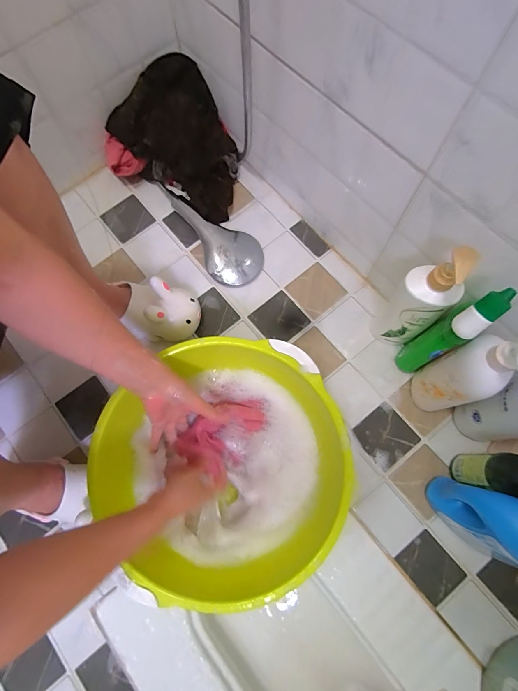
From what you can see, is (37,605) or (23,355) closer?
(37,605)

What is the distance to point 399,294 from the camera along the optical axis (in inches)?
23.76

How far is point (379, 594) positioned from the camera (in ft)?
1.632

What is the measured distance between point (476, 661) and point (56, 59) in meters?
1.231

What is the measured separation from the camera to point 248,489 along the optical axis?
51.0 cm

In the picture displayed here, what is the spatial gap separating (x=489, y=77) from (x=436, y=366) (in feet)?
1.107

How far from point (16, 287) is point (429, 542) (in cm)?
69.0

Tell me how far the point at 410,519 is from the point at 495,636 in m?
0.209

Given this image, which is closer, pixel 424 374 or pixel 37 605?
pixel 37 605

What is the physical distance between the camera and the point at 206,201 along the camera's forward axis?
725mm

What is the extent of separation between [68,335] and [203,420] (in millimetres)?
265

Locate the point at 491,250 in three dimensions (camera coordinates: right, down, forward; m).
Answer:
(0.295, -0.116, 0.430)

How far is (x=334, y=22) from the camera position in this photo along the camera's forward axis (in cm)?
43.3

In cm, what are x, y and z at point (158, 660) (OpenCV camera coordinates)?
(-16.3, 51.3, 45.9)

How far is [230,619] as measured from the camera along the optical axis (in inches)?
21.86

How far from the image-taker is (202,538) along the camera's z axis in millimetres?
495

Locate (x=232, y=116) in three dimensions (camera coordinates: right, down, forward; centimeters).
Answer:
(-6.0, -48.6, 74.3)

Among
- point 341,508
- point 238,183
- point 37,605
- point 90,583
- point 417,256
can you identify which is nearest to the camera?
point 37,605

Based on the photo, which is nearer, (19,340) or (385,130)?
(385,130)

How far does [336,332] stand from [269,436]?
0.326 m

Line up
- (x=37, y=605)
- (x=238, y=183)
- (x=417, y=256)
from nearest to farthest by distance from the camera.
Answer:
(x=37, y=605) < (x=417, y=256) < (x=238, y=183)

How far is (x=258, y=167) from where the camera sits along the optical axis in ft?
2.525

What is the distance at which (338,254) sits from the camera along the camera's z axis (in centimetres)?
70.5
